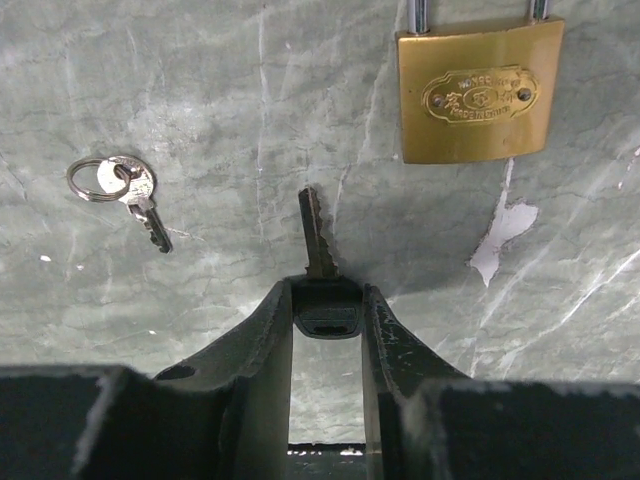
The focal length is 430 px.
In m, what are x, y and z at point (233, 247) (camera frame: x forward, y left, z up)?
(0.144, 0.028, -0.002)

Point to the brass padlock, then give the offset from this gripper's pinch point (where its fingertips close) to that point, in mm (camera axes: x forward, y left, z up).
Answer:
(480, 92), offset (-51, -33, 53)

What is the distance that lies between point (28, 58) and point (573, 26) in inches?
5.28

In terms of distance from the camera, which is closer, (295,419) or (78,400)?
(78,400)

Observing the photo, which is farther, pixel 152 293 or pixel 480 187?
pixel 152 293

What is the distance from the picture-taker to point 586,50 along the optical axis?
0.102 metres

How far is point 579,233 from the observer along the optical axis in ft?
0.434

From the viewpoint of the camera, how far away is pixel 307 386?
0.303ft

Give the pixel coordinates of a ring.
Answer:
(123, 187)

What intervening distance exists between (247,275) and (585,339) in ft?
0.430

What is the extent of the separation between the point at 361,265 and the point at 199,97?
0.233 ft

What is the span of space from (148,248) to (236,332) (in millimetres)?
63

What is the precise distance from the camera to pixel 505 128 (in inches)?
4.05

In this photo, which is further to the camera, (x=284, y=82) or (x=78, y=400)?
(x=284, y=82)

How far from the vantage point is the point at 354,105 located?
0.373 ft

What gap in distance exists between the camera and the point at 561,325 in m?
0.156

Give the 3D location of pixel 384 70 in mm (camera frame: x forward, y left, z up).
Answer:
(108, -16, 43)

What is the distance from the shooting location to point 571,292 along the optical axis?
147 mm

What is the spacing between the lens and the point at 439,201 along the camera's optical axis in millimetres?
129
